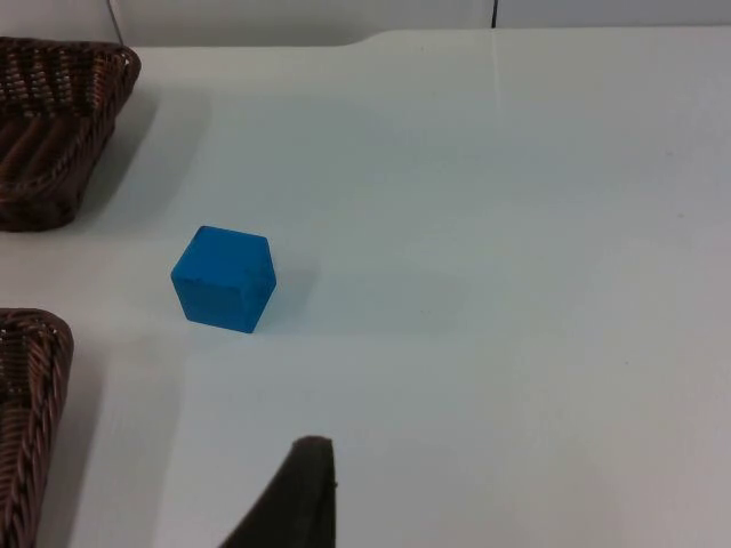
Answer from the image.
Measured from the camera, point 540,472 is 40.5 centimetres away.
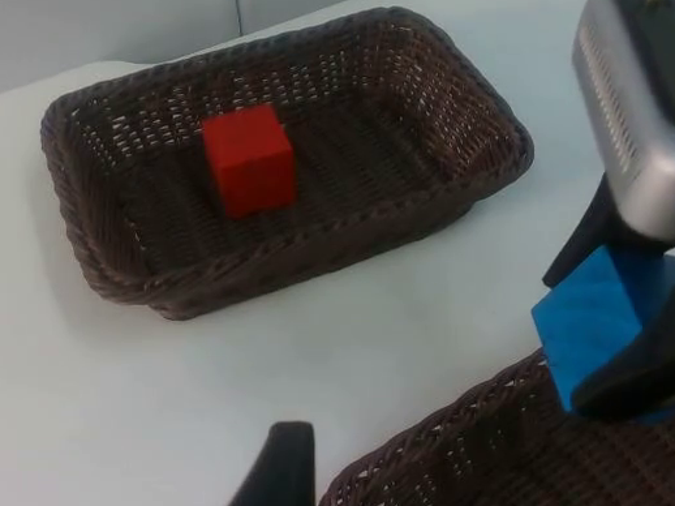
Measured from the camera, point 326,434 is 46.3 centimetres away.
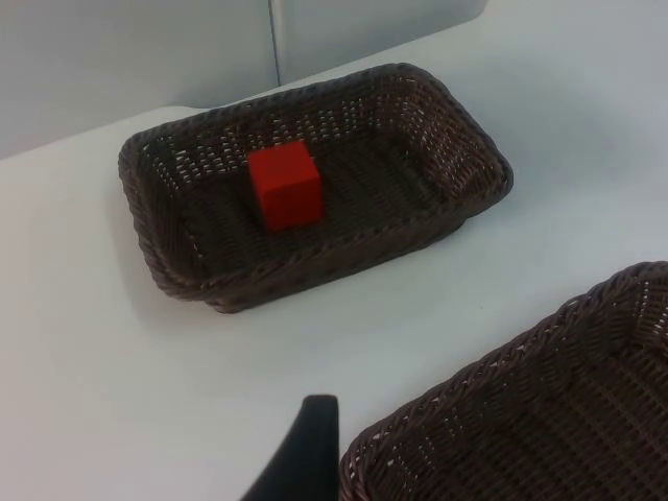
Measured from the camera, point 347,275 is 52.8 centimetres away.
